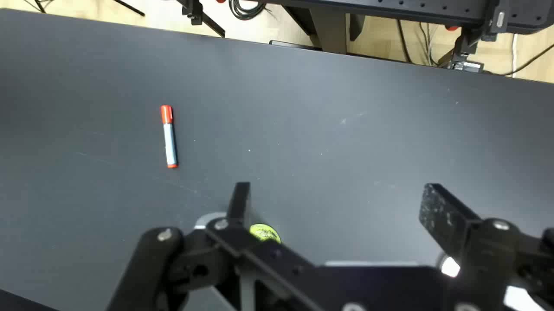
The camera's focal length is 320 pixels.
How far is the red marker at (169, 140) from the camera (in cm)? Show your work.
Actual size ≈ 13.2 cm
Endpoints: (166, 105), (172, 168)
Size in pixels = sqrt((172 - 166)^2 + (168 - 105)^2) = 63 px
Distance from the camera = focal length * actual size / size in pixels = 320 * 13.2 / 63 = 67.0 cm
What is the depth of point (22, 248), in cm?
79.6
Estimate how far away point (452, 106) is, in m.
0.556
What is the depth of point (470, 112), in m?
0.551
